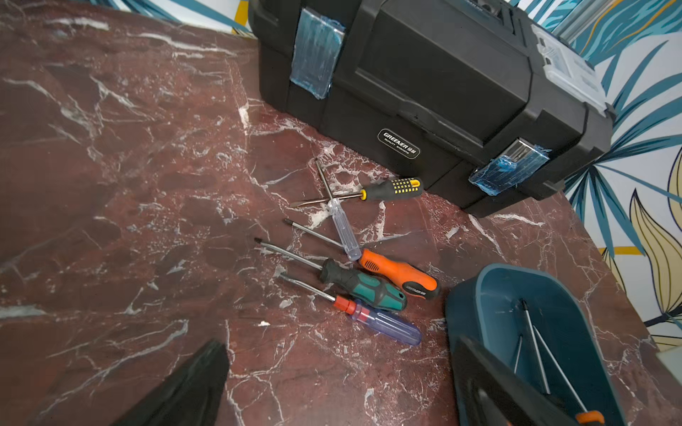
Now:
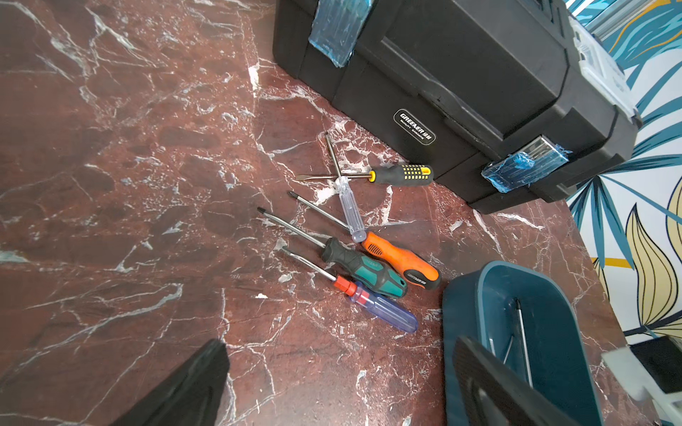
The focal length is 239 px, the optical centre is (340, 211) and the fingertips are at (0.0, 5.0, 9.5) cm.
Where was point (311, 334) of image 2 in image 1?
[316, 357]
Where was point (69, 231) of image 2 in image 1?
[82, 281]
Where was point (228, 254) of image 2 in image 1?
[229, 286]
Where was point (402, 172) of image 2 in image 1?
[392, 187]
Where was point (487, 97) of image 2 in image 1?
[461, 109]
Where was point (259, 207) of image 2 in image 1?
[255, 238]
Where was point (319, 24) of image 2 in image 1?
[297, 64]
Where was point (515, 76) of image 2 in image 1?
[483, 87]
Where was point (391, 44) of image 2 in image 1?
[365, 73]
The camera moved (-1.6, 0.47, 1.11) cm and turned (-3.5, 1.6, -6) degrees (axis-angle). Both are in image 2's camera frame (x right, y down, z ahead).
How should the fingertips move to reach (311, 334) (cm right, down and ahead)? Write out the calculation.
Match in image 1: (316, 357)
Lens distortion: small
Without the rotation = (316, 357) rotated by (3.5, -1.6, 6) degrees = (296, 335)
Shift in x = 296 - 311 = -15 px
Pixels from centre = 296 - 340 = -44 px
Depth = (focal length * move right - pixels from centre * move ahead) / shift = (239 * (-1.6) - (-44) * 1.11) / (-15) = (-382.4 - (-48.84)) / (-15) = -333.56 / (-15) = 22.2 cm
Right of the camera: about -2.6 cm
Down from the camera: about 10.7 cm
From the fingertips = (right, down, depth) - fingertips = (-2.6, 10.7, 22.2) - (0.0, 5.0, 9.5) = (-2.6, 5.7, 12.7) cm
Between the fingers? no
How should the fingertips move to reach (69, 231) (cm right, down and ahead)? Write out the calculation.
Match in image 1: (82, 281)
Lens distortion: small
Without the rotation = (82, 281) rotated by (3.5, -1.6, 6) degrees = (65, 239)
Shift in y = 239 - 231 = 8 px, too small to triangulate
Depth: about 18.2 cm
Right of the camera = (x - centre x) * depth / focal length = (69 - 340) * 18.2 / 239 = -20.6 cm
Down from the camera = (y - centre y) * depth / focal length = (231 - 211) * 18.2 / 239 = 1.5 cm
From the fingertips = (right, down, depth) - fingertips = (-20.6, 1.5, 18.2) - (0.0, 5.0, 9.5) = (-20.6, -3.5, 8.7) cm
Between the fingers? no
